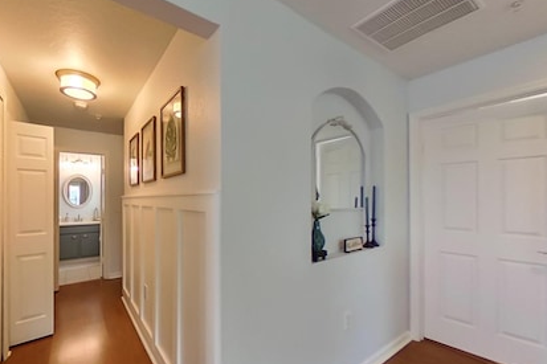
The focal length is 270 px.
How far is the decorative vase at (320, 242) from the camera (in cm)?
181.6
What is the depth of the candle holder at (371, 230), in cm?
226.8
